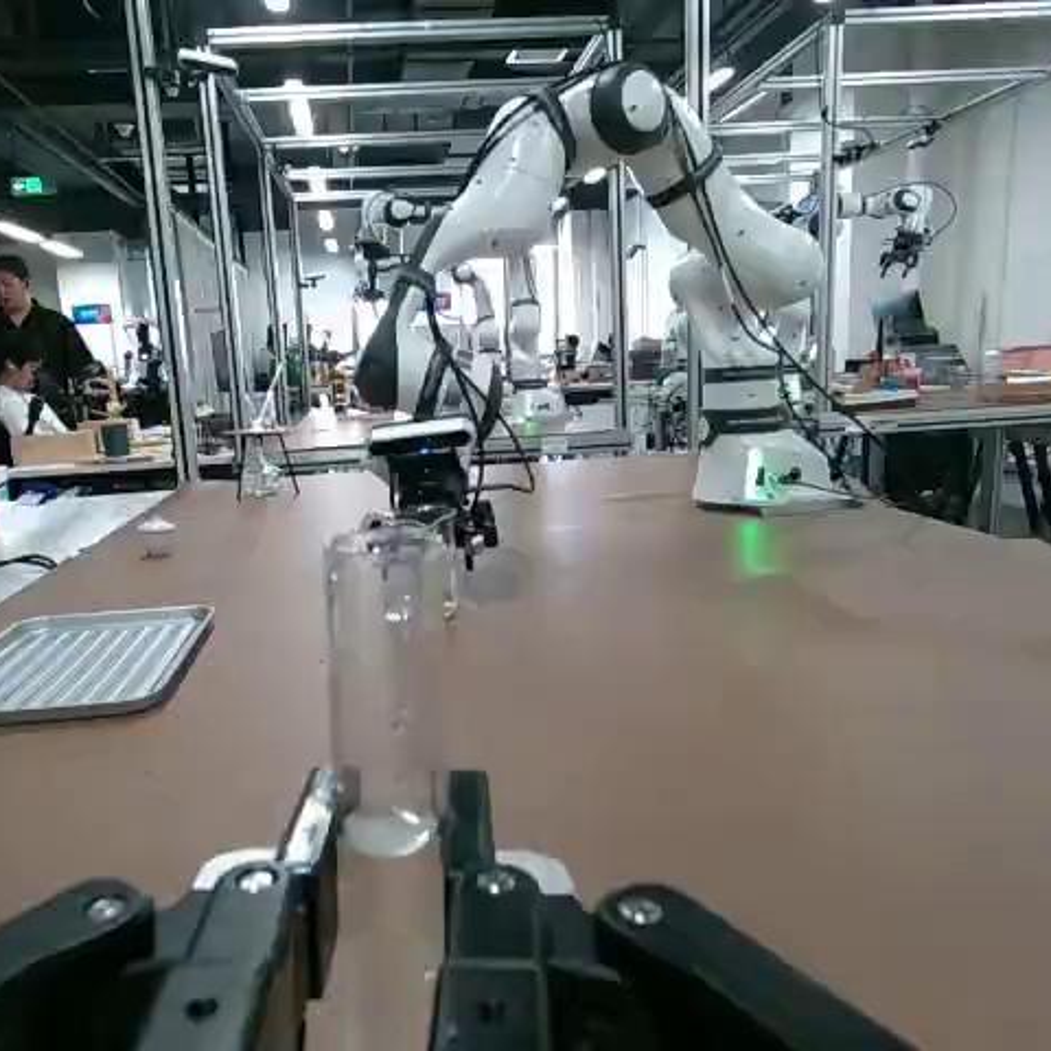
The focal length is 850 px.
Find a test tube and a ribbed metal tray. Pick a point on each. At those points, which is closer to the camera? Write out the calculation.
Test tube: at (386, 570), depth ≈ 13.8 cm
Ribbed metal tray: at (79, 666), depth ≈ 71.5 cm
Depths: 13.8 < 71.5
Closer: test tube
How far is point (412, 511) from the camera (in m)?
0.911
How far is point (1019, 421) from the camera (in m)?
2.709
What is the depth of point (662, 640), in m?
0.714
